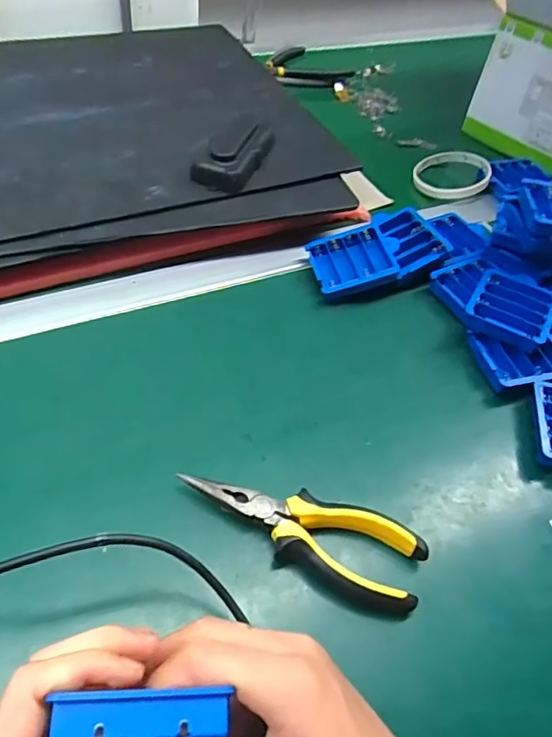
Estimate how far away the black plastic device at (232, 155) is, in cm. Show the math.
Edges: (258, 122), (207, 188)
Real size ≈ 7.8 cm
Size in the image = sqrt((258 - 207)^2 + (188 - 122)^2) = 83 px
Focal length ≈ 540 px
Distance = focal length * real size / size in the image = 540 * 7.8 / 83 = 50.7 cm
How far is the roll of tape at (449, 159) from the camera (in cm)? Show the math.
Edges: (412, 175), (492, 175)
Real size ≈ 9.1 cm
Size in the image = 492 - 412 = 80 px
Distance = focal length * real size / size in the image = 540 * 9.1 / 80 = 61.4 cm
